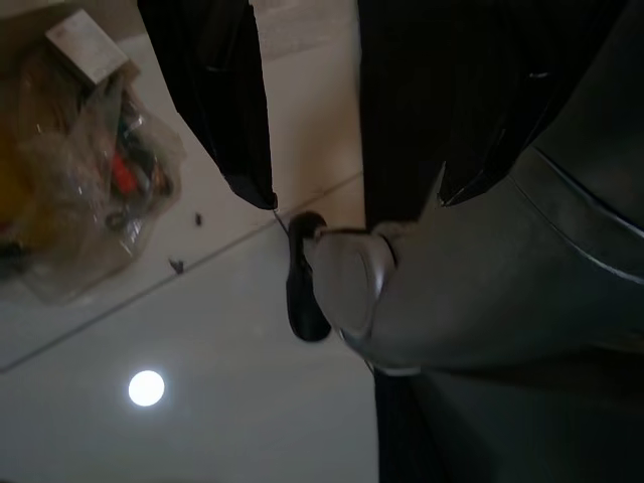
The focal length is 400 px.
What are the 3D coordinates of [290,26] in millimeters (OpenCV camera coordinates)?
(-51, -370, 652)

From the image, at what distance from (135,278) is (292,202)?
25.3 centimetres

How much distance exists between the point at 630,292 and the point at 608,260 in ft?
0.041

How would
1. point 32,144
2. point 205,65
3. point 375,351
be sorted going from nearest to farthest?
1. point 205,65
2. point 375,351
3. point 32,144

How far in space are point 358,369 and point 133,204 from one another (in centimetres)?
40.3

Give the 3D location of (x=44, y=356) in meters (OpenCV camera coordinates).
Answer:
(-0.343, 0.134, 0.485)

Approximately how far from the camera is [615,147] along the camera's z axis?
0.381 feet

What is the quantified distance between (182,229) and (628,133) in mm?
531

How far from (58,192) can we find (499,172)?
18.19 inches

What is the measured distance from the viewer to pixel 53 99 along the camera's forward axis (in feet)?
1.515

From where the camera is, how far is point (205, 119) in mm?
76

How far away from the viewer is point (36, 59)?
1.517ft

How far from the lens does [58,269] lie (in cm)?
48.3

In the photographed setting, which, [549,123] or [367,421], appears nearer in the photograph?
[549,123]

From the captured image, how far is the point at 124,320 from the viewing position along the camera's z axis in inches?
20.50

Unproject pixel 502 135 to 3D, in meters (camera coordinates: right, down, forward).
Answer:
(0.038, -0.024, 0.081)

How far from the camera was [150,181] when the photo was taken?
1.744 ft

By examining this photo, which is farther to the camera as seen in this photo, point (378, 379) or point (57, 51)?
point (378, 379)

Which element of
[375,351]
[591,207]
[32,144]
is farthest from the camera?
[32,144]

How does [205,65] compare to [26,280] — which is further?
[26,280]

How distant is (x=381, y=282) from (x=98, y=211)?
1.135 ft

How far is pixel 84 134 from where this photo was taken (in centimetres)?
46.5

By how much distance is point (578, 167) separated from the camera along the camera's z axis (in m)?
0.124
